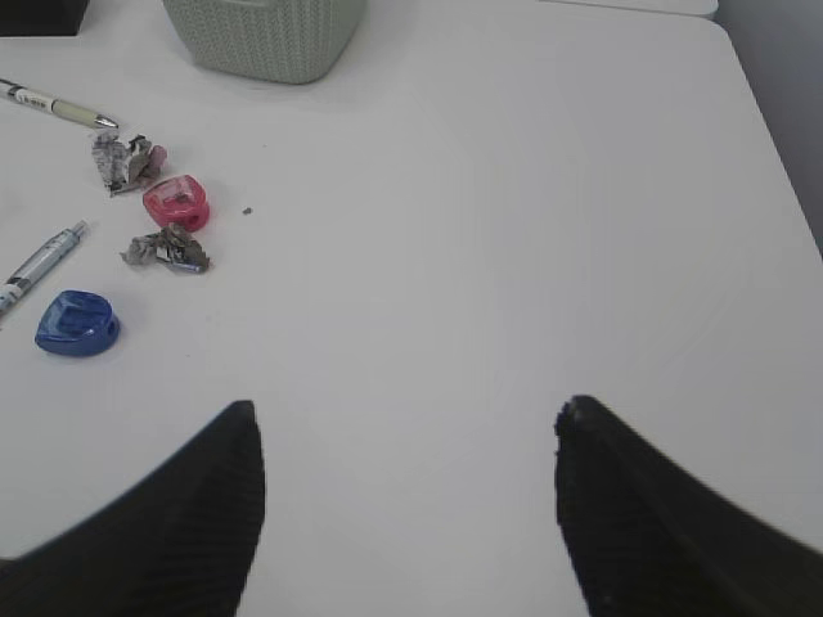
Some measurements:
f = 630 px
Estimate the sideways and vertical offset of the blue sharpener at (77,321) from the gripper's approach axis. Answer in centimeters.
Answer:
Left 18.5 cm, down 9.8 cm
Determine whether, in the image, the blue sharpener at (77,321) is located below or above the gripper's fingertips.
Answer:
Above
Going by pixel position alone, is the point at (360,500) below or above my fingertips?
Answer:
Below
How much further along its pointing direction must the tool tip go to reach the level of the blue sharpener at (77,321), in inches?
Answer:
9.0 in
